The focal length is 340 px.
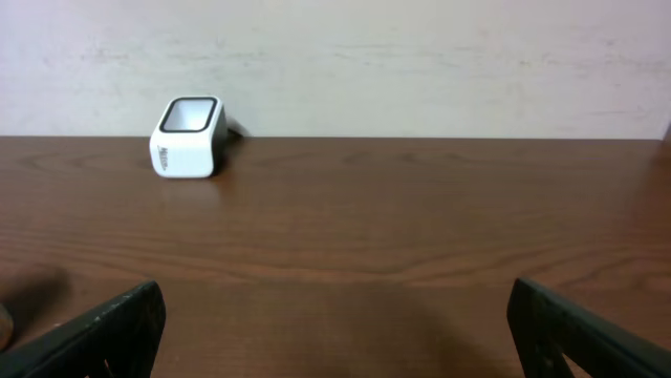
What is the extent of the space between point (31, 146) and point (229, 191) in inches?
17.06

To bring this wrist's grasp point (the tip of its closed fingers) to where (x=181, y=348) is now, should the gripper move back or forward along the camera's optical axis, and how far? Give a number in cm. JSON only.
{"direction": "forward", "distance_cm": 16.9}

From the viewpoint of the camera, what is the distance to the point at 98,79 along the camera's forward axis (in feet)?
1.90

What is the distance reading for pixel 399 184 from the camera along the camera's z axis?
1.561 ft

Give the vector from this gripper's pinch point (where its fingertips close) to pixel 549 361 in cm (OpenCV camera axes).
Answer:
(5.2, 0.7, -1.4)

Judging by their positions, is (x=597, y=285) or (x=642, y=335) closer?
(x=642, y=335)

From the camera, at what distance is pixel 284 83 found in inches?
22.58

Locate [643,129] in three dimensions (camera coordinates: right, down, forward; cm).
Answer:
(54.9, -10.2, 59.5)

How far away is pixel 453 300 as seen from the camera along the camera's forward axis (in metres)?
0.30

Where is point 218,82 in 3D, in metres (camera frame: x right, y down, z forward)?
(-0.193, -0.178, 0.576)

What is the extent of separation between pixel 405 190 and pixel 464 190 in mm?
81

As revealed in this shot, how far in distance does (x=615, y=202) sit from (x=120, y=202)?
2.107 ft

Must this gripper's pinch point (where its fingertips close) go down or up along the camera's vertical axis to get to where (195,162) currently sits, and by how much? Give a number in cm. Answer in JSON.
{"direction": "up", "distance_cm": 7.0}

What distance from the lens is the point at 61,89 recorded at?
589 millimetres

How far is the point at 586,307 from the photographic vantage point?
29.2 cm

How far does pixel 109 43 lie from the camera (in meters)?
0.55

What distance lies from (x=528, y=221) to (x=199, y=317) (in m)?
0.37

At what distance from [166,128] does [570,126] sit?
0.67m

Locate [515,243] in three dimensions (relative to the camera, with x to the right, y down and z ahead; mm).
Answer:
(198, 60, 367)

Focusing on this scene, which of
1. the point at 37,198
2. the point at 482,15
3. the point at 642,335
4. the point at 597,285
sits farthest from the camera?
the point at 482,15

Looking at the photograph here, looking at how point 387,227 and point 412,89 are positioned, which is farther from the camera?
point 412,89

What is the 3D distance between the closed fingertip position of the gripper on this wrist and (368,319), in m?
0.21

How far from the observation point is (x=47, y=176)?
50.5 cm

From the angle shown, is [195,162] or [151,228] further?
[195,162]

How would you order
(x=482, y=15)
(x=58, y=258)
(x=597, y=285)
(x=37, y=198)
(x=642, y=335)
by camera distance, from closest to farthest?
(x=642, y=335)
(x=597, y=285)
(x=58, y=258)
(x=37, y=198)
(x=482, y=15)

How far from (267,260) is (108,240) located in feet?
0.61

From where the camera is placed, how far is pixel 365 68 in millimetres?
558
